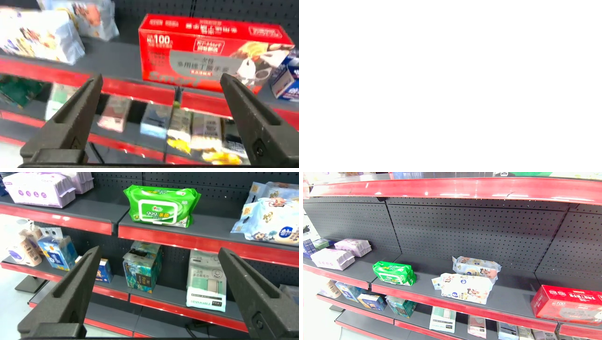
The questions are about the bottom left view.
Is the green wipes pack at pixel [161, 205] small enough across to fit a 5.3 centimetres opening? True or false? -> False
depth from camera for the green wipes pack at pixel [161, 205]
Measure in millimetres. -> 432 millimetres
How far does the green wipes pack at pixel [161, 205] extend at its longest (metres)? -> 0.189 metres
